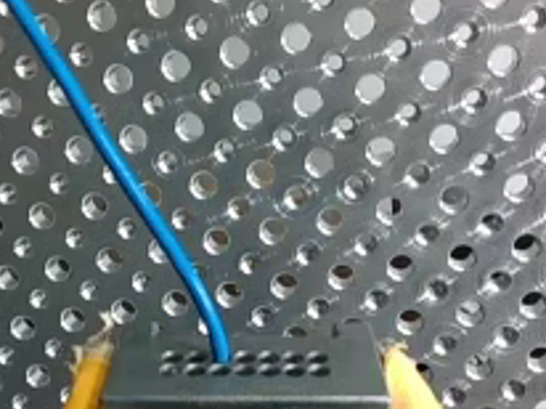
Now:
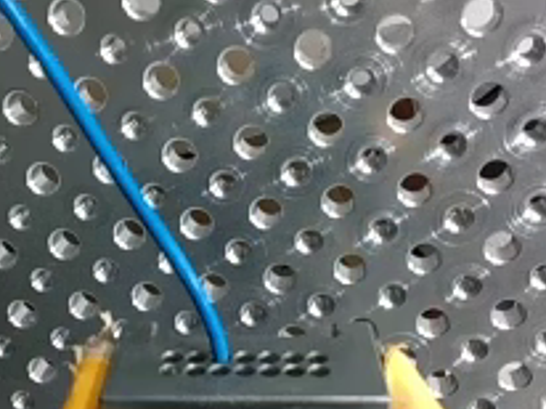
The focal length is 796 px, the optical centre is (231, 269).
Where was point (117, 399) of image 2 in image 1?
on the gripper
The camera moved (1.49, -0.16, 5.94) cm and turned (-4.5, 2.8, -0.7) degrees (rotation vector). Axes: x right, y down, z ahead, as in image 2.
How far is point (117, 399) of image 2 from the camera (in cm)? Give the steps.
In image 1: it moves with the camera, so can't triangulate
Depth by eye ≈ 11.4 cm
